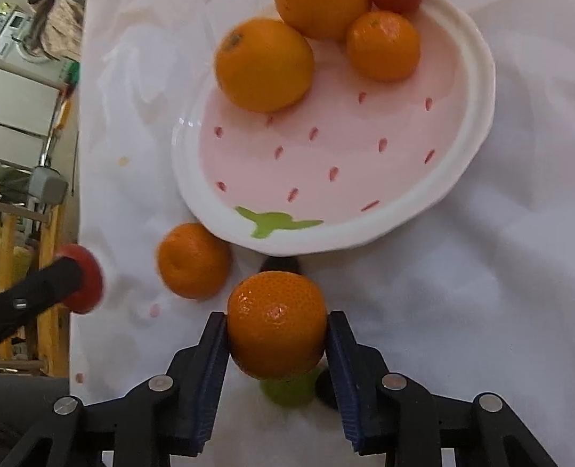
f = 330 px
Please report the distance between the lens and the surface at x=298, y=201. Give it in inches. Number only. 7.0
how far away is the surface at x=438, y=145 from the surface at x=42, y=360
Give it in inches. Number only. 62.7
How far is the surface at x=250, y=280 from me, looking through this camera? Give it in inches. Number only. 4.8
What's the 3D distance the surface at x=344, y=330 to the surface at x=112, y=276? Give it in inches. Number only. 7.7
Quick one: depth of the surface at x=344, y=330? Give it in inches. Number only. 4.1
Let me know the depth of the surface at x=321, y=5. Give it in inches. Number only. 6.0
